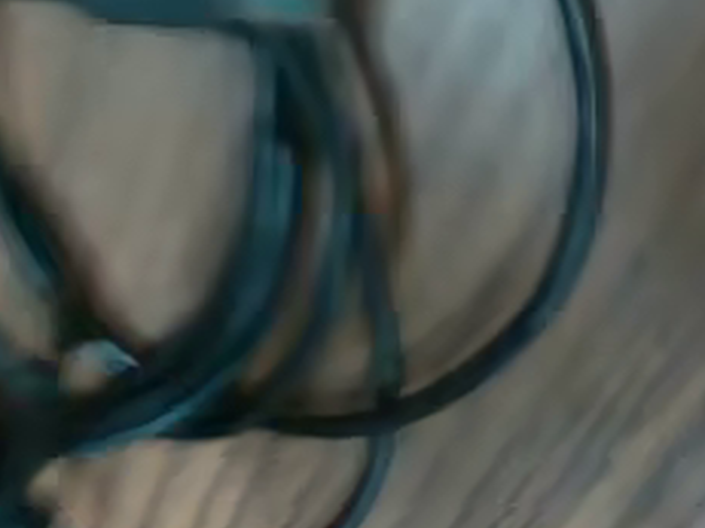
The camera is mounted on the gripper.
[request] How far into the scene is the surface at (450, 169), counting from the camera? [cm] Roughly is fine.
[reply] 16 cm
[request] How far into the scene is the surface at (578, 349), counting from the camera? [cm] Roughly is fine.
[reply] 16 cm
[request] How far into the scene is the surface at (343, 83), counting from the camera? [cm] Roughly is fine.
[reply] 16 cm
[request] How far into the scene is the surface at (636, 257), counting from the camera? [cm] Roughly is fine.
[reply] 16 cm
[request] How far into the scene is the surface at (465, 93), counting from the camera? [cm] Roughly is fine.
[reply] 16 cm
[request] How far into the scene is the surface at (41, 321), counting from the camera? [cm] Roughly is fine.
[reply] 19 cm
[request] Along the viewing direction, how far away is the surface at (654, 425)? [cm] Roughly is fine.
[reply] 16 cm
